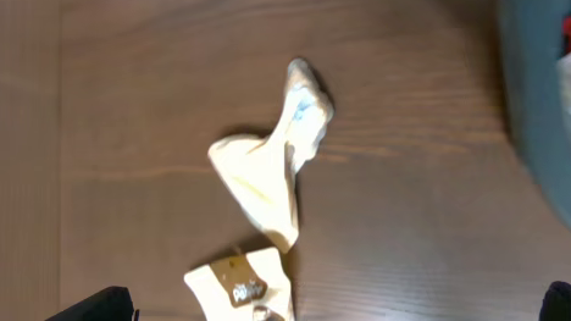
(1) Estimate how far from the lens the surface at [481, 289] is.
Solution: Approx. 0.411 m.
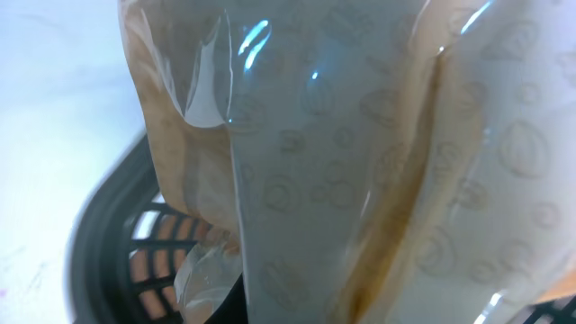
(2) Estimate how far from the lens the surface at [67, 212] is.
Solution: Approx. 0.402 m.
